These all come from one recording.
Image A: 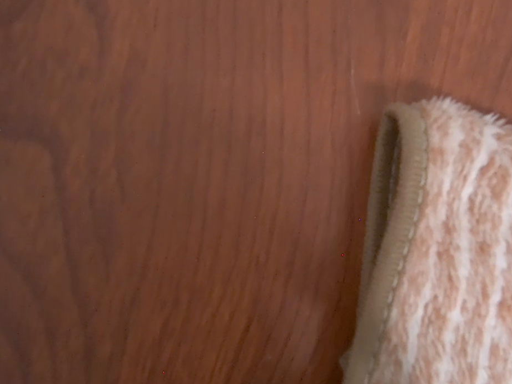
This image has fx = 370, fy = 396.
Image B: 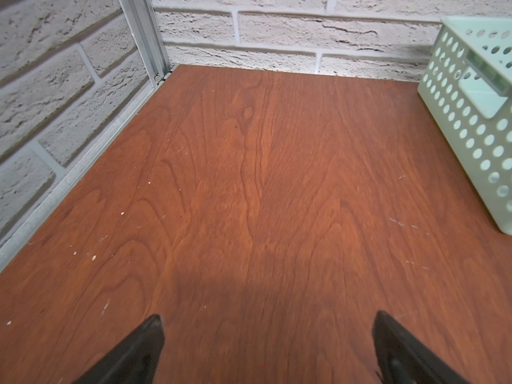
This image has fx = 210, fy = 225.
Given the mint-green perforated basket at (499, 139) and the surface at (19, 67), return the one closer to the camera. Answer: The mint-green perforated basket at (499, 139)
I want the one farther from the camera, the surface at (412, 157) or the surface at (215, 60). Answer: The surface at (215, 60)
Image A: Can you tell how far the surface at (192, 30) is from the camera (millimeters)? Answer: 98 millimetres
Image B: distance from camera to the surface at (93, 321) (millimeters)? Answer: 154 millimetres
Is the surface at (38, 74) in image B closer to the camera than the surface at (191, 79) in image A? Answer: No
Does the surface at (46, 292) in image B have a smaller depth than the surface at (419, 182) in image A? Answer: No
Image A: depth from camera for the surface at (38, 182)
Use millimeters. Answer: 94 millimetres
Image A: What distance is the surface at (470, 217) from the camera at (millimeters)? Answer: 94 millimetres
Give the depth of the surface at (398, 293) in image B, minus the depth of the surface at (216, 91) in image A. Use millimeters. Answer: 50 millimetres
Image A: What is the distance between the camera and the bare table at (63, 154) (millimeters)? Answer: 95 millimetres
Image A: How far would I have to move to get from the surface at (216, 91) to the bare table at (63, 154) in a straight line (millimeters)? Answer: 36 millimetres
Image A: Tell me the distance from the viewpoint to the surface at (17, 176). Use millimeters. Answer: 94 millimetres
